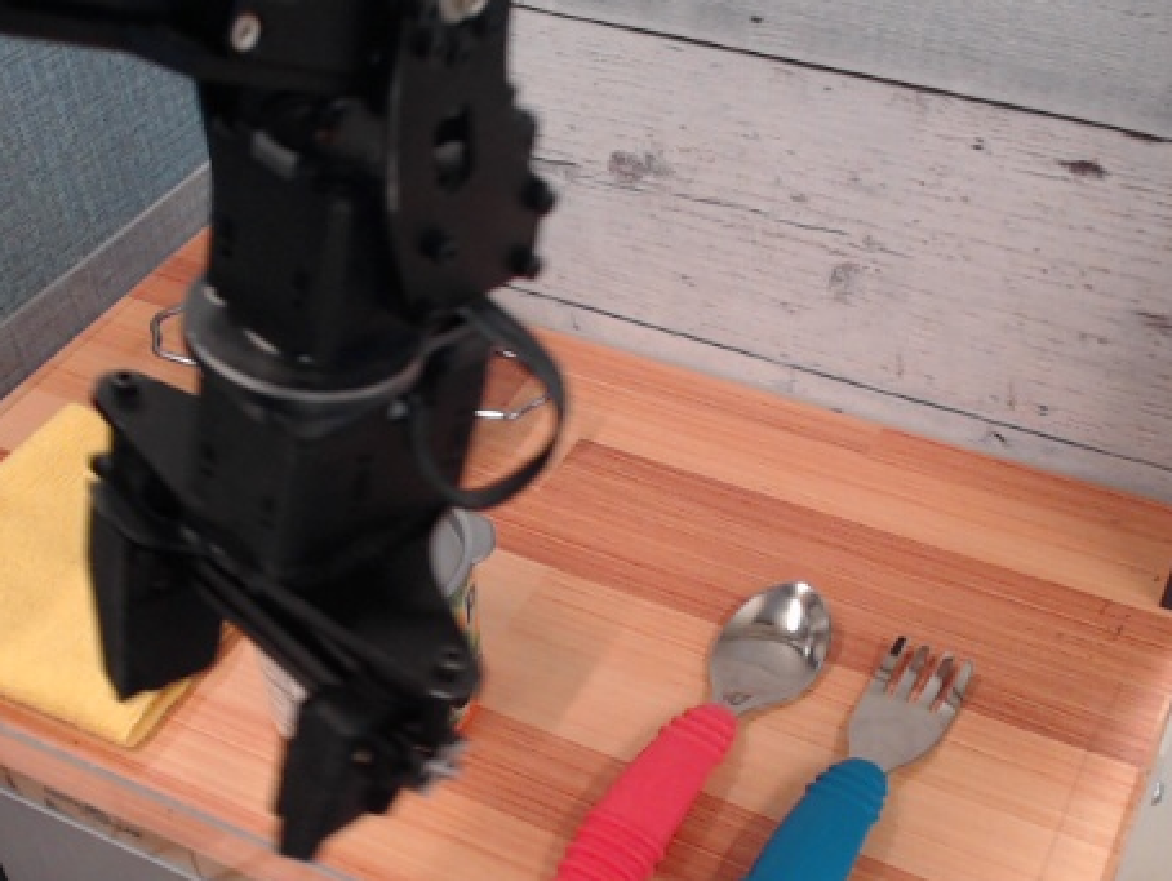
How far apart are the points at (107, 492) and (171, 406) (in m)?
0.02
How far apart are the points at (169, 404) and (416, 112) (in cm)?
11.1
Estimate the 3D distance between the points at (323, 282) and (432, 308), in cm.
1.9
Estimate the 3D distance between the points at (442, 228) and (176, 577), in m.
0.12
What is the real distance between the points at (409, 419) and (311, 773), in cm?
6.8
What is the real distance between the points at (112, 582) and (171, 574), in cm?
1.2
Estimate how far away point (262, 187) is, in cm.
23.6
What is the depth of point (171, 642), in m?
0.34
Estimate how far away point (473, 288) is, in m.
0.25
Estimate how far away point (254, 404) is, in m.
0.26
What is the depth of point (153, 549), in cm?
30.7
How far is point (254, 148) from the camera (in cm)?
23.3
